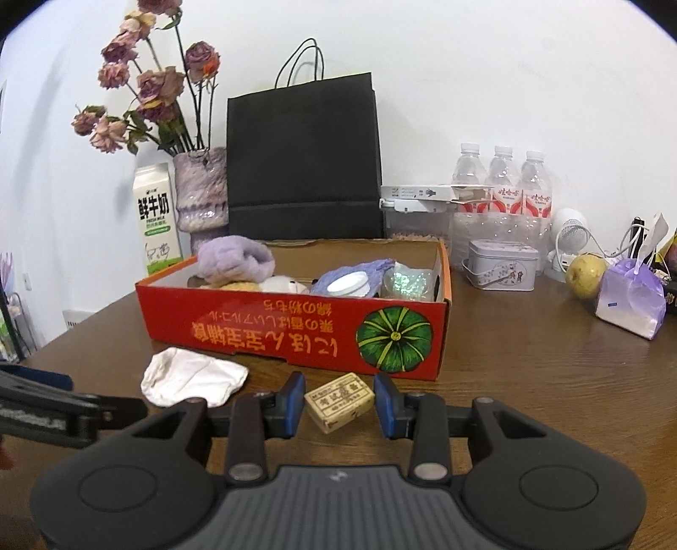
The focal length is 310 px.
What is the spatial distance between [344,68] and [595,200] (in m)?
0.547

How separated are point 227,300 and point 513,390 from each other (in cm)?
25.5

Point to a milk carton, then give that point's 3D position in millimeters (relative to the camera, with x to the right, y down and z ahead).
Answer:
[157,220], at (-330, -154, 485)

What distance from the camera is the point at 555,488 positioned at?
0.043 m

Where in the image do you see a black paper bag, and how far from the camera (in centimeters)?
(303,161), 44.1 centimeters

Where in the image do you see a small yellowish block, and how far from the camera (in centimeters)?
(339, 402), 13.5 centimeters

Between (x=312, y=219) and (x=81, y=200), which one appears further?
(x=81, y=200)

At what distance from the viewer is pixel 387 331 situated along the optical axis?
23.4 centimetres

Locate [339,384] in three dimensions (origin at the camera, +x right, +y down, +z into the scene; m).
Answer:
(0.000, 0.037, 0.144)

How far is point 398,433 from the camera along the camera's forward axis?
0.315 feet

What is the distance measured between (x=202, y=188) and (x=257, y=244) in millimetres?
242

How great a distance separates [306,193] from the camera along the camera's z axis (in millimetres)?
458

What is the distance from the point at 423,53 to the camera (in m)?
0.420

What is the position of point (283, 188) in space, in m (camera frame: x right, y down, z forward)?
(-0.088, -0.184, 0.463)

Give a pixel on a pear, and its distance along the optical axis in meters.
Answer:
(586, 271), 0.347 meters

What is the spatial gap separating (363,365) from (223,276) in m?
0.166

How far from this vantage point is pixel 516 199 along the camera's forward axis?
1.460ft

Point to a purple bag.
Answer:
(631, 298)

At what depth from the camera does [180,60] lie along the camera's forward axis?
1.615 ft

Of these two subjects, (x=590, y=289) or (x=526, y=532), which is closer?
(x=526, y=532)

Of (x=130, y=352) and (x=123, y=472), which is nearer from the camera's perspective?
(x=123, y=472)

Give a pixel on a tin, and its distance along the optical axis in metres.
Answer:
[502, 265], 0.412 metres

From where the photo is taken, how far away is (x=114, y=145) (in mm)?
390
